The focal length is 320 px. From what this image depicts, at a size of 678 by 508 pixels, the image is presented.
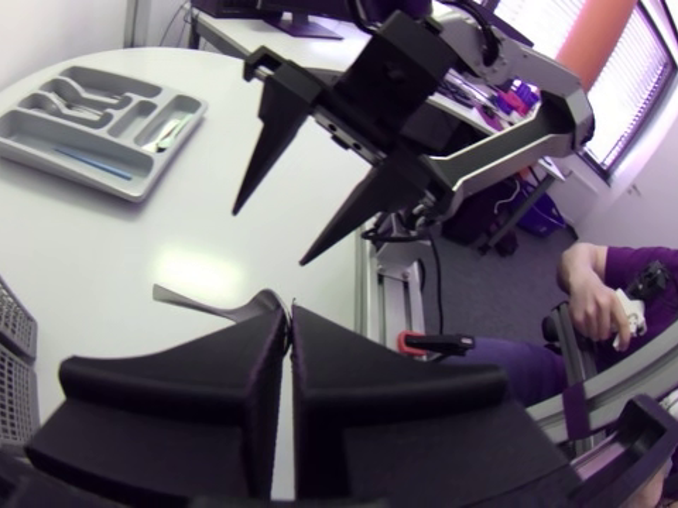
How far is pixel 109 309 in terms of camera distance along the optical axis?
286 mm

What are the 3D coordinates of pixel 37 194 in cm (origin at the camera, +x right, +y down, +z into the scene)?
(-43.1, -7.9, 30.2)

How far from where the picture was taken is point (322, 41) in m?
1.150

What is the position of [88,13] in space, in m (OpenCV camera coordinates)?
(-0.757, -0.756, 0.545)

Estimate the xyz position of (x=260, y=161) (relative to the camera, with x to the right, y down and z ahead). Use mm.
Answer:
(-42, -50, 163)

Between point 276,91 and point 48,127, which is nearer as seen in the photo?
point 276,91

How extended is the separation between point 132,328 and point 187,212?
0.183m

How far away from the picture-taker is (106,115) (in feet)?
1.280

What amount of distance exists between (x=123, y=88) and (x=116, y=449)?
0.692 m

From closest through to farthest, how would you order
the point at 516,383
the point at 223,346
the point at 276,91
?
the point at 223,346 < the point at 276,91 < the point at 516,383

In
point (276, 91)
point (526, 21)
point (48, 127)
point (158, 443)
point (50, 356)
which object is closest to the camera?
point (158, 443)

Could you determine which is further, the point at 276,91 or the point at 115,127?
the point at 115,127

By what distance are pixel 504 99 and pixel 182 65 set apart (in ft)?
6.222

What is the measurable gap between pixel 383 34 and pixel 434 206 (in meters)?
0.116

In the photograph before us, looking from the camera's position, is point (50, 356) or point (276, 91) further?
point (50, 356)

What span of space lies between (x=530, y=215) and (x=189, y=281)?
258.9 centimetres

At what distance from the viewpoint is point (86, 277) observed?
0.952ft

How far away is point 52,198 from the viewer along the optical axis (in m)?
0.314

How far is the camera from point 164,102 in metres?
0.461

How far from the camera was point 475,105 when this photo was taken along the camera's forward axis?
143.4 centimetres

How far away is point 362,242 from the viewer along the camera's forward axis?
1.562 ft

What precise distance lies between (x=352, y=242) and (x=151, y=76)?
1.952 feet

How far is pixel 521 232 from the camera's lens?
2.356 metres
